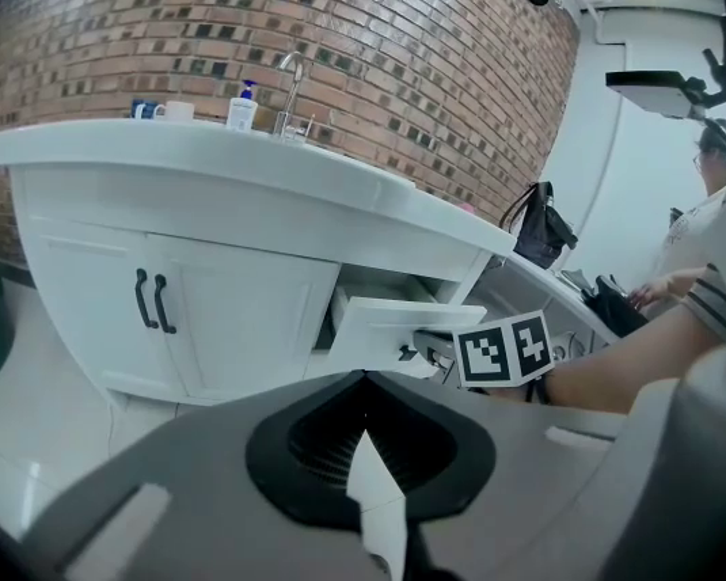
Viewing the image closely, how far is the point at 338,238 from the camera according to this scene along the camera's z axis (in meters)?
0.30

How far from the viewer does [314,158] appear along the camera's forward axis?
0.20m

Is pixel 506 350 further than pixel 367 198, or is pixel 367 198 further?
pixel 367 198

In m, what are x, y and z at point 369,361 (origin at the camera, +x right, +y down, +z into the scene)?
(0.012, 0.130, 0.364)

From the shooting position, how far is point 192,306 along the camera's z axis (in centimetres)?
28.7

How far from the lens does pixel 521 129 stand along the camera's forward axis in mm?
724

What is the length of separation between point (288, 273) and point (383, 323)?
0.540ft

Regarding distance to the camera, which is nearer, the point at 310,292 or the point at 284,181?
the point at 284,181

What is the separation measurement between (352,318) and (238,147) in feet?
0.80

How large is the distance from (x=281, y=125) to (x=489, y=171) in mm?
955

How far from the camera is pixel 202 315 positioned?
304mm

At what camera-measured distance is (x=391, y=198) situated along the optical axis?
0.825ft

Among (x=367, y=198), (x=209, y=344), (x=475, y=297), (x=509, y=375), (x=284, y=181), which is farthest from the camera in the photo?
(x=475, y=297)

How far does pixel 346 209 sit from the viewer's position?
270 mm

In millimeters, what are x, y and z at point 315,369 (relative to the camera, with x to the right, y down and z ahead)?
(-115, 194, 479)

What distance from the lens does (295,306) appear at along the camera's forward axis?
351 mm

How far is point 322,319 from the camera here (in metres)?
0.39

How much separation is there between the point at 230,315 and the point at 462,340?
0.36m

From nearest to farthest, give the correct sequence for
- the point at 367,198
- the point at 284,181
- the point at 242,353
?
1. the point at 284,181
2. the point at 367,198
3. the point at 242,353

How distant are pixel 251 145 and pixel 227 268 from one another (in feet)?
0.58

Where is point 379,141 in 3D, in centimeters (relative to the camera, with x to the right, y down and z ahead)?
(5.8, -53.4, 62.9)

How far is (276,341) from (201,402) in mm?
344

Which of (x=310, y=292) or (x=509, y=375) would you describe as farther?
(x=310, y=292)
